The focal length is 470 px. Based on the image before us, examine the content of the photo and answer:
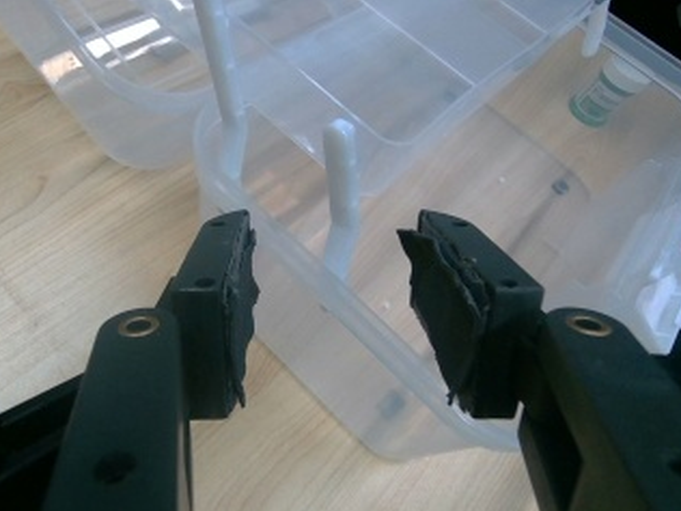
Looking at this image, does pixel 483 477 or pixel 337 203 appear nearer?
pixel 337 203

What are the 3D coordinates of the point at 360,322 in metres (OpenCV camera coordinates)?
(0.007, 0.024, 0.168)

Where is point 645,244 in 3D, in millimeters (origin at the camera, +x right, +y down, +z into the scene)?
(152, -5, 248)

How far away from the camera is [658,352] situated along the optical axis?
0.823ft

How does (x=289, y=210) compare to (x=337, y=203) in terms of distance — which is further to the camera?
(x=289, y=210)

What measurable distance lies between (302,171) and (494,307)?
26.0cm

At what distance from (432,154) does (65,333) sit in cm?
28.6

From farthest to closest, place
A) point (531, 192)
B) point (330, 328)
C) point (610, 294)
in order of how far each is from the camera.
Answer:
1. point (531, 192)
2. point (610, 294)
3. point (330, 328)

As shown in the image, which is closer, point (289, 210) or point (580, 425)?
point (580, 425)

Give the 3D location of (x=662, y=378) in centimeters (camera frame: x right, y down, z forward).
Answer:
(4.3, 1.6, 6.6)

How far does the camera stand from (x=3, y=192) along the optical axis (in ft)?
0.823

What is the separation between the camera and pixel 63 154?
275 mm

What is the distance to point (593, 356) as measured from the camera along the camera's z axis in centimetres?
6.9

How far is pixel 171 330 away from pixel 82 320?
0.195m

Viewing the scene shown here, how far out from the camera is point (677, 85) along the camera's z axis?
345mm

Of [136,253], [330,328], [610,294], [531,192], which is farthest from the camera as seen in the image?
[531,192]

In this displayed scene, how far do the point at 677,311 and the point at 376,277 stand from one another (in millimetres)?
165

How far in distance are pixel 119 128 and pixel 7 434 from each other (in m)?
0.278

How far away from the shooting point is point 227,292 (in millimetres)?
81

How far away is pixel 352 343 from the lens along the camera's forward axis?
190 millimetres

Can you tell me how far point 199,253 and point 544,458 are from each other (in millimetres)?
70

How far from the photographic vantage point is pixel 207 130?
18.7 centimetres

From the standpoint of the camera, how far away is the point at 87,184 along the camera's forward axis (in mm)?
270
